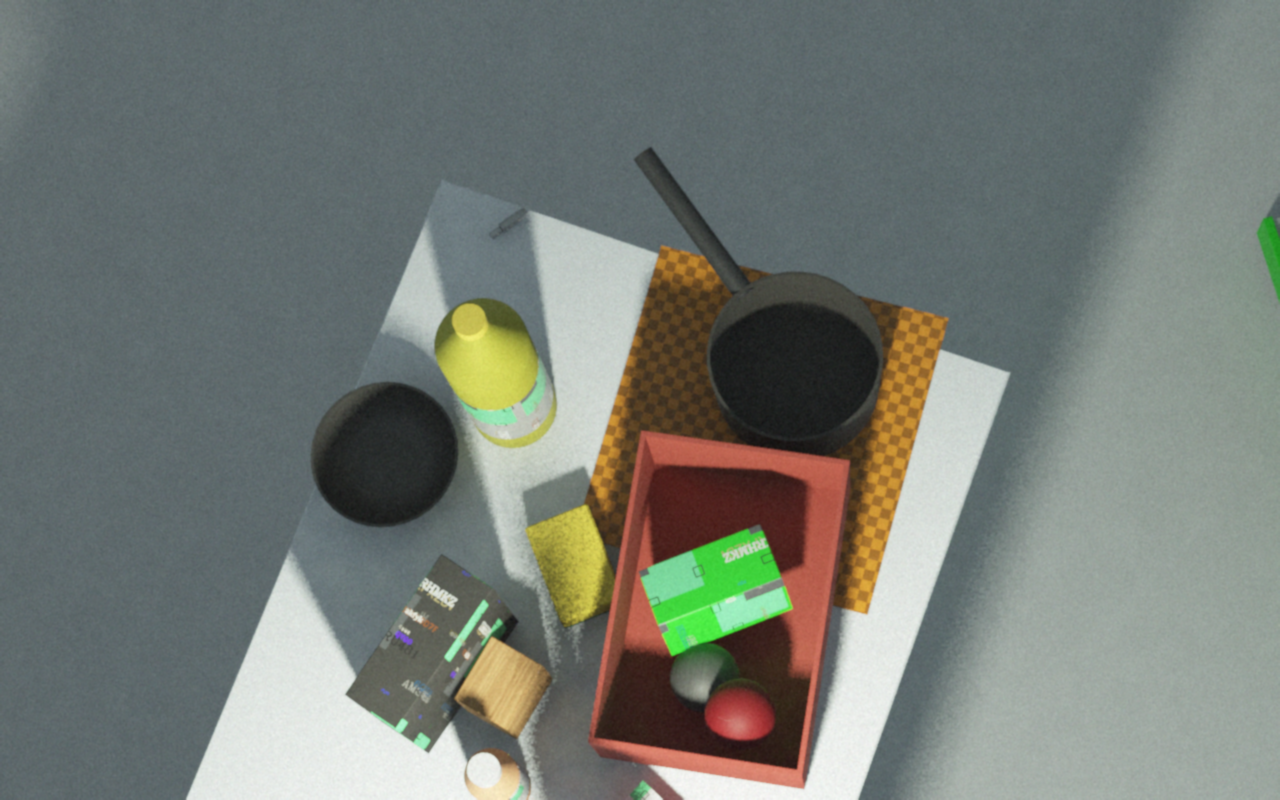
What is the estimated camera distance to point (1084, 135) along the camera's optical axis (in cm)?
355.4

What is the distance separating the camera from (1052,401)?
11.368 ft

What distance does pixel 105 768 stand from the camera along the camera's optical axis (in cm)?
344.7

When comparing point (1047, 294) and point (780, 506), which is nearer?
point (780, 506)

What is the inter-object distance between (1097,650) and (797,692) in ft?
3.131

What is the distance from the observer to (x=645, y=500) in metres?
2.564

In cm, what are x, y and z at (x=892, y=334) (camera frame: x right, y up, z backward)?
(25.3, 6.6, -261.6)

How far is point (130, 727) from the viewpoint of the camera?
11.347 ft

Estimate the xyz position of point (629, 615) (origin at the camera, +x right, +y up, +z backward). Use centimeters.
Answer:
(-1.0, -21.1, -256.4)

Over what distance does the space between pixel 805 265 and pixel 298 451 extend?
28.77 inches

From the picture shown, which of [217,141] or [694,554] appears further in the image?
[217,141]

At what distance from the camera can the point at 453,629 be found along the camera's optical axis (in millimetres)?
2390

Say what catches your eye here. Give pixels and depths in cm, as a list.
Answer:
- plug [509, 223]: 266.9 cm
- box [431, 653]: 238.7 cm

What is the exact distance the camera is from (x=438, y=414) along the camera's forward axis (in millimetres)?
2605

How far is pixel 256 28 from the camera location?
3.695 meters

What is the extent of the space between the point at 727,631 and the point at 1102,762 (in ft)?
3.318

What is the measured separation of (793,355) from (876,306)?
98mm

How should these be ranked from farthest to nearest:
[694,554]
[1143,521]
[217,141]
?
[217,141] → [1143,521] → [694,554]
